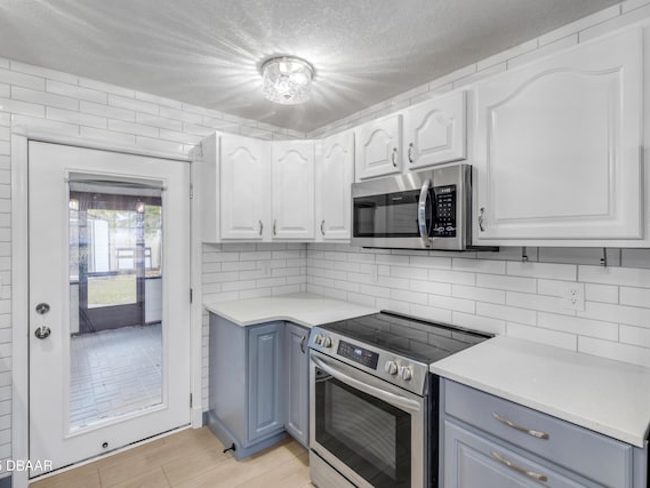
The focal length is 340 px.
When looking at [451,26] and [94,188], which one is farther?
[94,188]

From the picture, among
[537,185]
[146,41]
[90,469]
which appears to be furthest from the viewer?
[90,469]

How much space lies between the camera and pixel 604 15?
1.54m

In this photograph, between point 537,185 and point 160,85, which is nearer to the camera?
point 537,185

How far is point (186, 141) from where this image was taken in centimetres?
260

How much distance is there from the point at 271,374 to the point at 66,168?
6.06ft

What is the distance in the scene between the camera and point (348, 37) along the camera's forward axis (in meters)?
1.72

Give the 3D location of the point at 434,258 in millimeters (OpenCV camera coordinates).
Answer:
(710, 97, 2223)

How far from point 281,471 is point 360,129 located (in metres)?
2.24

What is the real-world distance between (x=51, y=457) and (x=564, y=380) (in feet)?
9.31

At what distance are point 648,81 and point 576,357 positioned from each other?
113cm

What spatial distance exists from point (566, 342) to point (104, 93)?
10.00 feet

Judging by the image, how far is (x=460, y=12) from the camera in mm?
1547

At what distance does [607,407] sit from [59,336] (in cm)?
277

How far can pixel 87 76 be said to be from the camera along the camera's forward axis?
2.17 meters

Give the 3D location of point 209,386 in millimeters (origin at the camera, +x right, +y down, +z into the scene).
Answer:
(-905, 1122, 2703)

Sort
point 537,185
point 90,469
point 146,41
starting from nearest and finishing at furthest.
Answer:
1. point 537,185
2. point 146,41
3. point 90,469

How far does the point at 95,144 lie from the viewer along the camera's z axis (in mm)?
2214

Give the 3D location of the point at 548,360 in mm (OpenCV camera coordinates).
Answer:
(990, 515, 1518)

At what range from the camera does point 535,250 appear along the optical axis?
68.8 inches

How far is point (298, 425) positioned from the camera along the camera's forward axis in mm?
2268

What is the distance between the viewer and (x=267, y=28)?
1657 mm

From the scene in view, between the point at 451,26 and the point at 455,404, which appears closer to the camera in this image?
the point at 455,404
